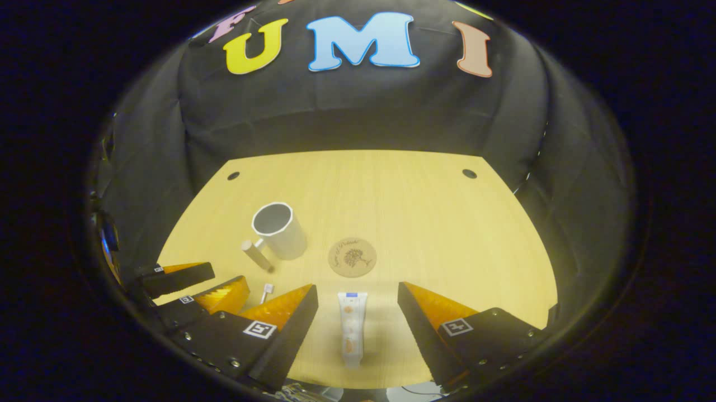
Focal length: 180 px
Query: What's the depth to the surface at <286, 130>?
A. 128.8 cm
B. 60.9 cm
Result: B
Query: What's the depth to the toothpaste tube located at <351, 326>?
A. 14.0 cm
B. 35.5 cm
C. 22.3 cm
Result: C
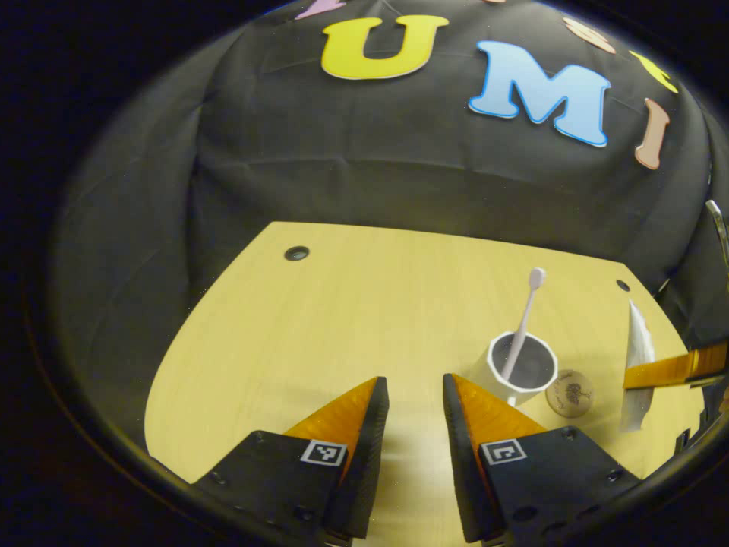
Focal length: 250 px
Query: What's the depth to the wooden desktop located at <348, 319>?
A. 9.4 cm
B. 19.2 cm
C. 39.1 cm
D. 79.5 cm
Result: C
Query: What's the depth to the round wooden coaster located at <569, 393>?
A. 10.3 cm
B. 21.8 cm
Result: B
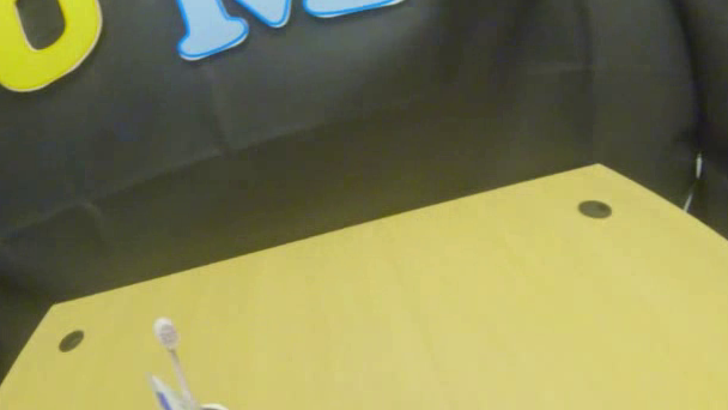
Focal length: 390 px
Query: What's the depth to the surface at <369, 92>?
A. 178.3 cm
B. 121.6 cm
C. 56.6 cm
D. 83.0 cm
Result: C
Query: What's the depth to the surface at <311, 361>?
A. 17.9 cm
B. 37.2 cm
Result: B
